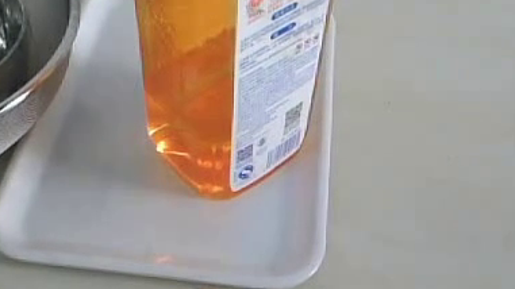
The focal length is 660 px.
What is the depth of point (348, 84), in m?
0.477
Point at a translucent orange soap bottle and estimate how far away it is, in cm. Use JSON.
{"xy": [231, 15], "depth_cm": 29.3}
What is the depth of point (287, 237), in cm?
38.9
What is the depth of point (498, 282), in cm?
37.2
